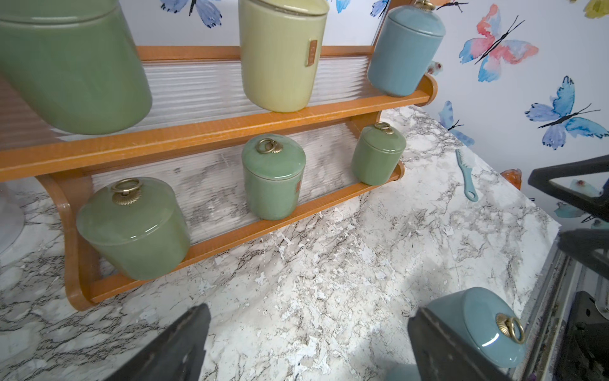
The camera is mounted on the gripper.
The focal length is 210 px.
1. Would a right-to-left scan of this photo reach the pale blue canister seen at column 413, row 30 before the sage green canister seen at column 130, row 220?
yes
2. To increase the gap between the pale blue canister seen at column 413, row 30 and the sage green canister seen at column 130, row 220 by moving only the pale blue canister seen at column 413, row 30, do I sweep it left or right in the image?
right
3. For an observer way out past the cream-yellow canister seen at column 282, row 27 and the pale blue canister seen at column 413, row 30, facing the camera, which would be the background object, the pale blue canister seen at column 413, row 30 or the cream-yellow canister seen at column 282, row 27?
the cream-yellow canister
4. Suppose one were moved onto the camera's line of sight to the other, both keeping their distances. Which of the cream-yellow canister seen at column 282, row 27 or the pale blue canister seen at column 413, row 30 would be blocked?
the pale blue canister
